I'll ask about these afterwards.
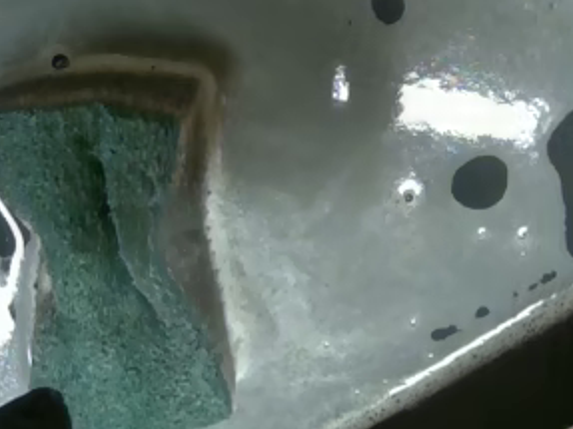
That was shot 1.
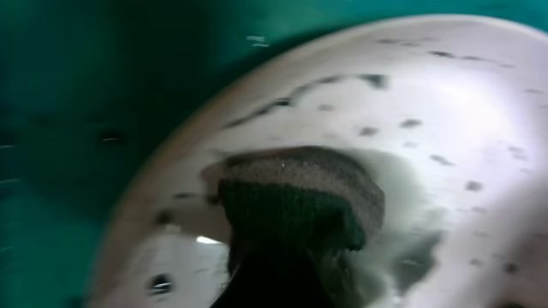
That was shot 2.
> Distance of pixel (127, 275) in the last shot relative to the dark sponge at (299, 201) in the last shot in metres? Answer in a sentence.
The vector from the dark sponge at (299, 201) in the last shot to pixel (127, 275) in the last shot has a length of 0.062 m.
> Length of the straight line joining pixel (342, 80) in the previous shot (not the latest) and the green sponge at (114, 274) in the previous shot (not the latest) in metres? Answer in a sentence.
The segment joining pixel (342, 80) in the previous shot (not the latest) and the green sponge at (114, 274) in the previous shot (not the latest) has a length of 0.073 m.
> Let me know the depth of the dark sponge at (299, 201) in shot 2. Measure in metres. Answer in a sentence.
The camera depth at the dark sponge at (299, 201) in shot 2 is 0.085 m.
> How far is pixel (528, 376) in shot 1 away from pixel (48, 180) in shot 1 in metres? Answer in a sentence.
The direct distance between pixel (528, 376) in shot 1 and pixel (48, 180) in shot 1 works out to 0.144 m.
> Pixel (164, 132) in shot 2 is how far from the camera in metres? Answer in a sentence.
The distance between the camera and pixel (164, 132) in shot 2 comes out to 0.078 m.
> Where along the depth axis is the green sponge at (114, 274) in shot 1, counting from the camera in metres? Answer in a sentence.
Along the camera's viewing axis, the green sponge at (114, 274) in shot 1 is 0.154 m out.
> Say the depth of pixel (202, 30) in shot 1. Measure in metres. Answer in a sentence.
The camera depth at pixel (202, 30) in shot 1 is 0.162 m.
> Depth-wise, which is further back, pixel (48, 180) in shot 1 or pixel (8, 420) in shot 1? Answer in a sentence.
Between pixel (48, 180) in shot 1 and pixel (8, 420) in shot 1, the object deeper in the scene is pixel (48, 180) in shot 1.
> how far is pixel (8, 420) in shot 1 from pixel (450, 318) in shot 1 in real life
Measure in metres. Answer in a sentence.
The distance separating pixel (450, 318) in shot 1 and pixel (8, 420) in shot 1 is roughly 0.142 m.
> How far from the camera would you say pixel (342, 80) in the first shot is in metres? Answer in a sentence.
From where the picture was taken, pixel (342, 80) in the first shot is about 0.169 m away.
